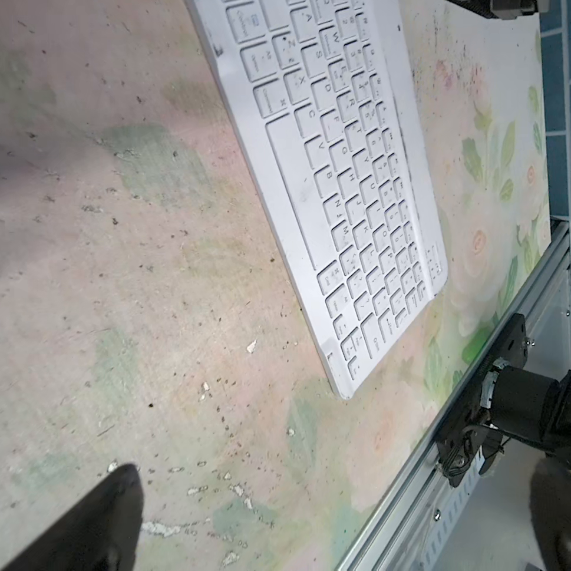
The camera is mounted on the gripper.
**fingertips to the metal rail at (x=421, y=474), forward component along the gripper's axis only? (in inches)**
About 6.4in

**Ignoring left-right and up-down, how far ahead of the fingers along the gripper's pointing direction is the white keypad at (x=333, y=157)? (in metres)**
About 0.170m

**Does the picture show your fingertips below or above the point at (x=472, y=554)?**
Above

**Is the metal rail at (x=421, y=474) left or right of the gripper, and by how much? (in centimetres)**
7.5cm right

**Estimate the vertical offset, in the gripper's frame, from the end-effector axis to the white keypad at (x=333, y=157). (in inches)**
0.9in up

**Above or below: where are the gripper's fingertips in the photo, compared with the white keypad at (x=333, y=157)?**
Below

